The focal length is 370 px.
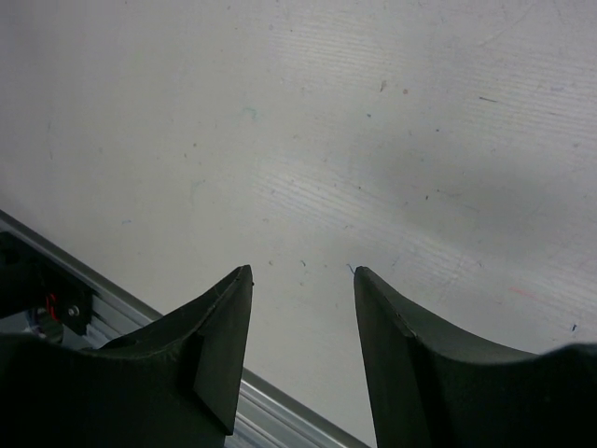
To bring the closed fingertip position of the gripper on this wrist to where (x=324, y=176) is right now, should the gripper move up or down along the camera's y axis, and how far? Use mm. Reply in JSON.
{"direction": "up", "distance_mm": 56}

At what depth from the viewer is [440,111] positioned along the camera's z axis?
221mm

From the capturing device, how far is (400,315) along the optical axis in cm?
9.2

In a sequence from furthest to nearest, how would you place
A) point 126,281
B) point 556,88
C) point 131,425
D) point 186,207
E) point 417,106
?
point 126,281 → point 186,207 → point 417,106 → point 556,88 → point 131,425

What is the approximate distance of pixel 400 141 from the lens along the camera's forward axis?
0.776 ft

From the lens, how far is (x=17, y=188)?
0.481 m

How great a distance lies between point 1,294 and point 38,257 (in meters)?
0.064

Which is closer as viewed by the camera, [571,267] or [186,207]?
[571,267]

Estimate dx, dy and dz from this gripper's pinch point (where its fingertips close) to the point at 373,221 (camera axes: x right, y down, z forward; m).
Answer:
(0.049, -0.024, 0.108)

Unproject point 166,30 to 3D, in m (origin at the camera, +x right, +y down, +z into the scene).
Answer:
(-0.118, -0.169, 0.308)

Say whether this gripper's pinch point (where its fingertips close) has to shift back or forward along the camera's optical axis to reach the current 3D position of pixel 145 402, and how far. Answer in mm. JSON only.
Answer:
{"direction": "back", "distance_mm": 94}

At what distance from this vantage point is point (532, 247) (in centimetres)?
21.4

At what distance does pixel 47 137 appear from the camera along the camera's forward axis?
42.5cm

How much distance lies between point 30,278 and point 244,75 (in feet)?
1.270

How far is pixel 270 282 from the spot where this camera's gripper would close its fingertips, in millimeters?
166

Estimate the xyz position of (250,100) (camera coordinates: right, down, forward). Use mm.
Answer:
(-43, -100, 283)

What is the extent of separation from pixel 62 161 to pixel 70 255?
0.120 metres

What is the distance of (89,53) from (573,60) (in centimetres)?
40.3

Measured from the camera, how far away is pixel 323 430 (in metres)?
0.316

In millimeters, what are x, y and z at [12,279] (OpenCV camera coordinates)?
(-354, 60, 437)

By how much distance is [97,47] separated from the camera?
35.3 cm

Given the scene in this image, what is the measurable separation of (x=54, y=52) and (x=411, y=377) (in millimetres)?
478

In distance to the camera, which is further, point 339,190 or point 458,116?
point 339,190

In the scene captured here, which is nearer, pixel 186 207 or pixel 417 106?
pixel 417 106

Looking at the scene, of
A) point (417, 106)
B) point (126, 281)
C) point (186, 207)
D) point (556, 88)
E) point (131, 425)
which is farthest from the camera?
point (126, 281)

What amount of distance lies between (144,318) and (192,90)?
24.9 cm

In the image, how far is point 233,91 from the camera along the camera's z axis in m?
0.289
